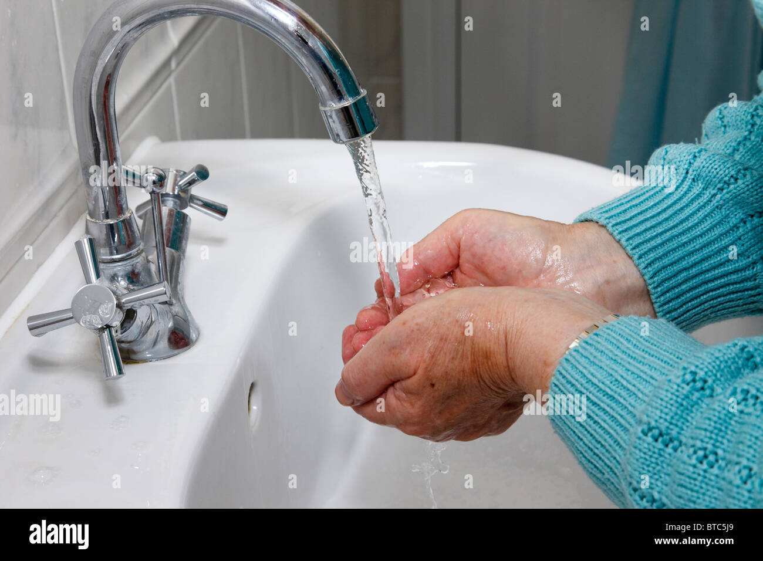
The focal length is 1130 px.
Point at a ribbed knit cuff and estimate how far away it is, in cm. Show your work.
Position in the image: (615, 395)
Edges: (591, 477), (640, 317)
Span in pixels = sqrt((640 - 591)**2 + (477 - 317)**2) = 167 px
Physical span ~ 8.2 cm
Distance from the camera = focal length * physical span / span in pixels = 1130 * 8.2 / 167 = 55.5 cm
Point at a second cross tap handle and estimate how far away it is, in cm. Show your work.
Position in the image: (98, 309)
Edges: (34, 335), (165, 281)
Span in pixels = sqrt((165 - 34)**2 + (335 - 281)**2) = 142 px
Physical span ~ 7.1 cm
Distance from the camera = focal length * physical span / span in pixels = 1130 * 7.1 / 142 = 56.5 cm
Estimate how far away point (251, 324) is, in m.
0.641
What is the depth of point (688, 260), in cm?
68.8
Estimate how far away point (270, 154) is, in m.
0.810
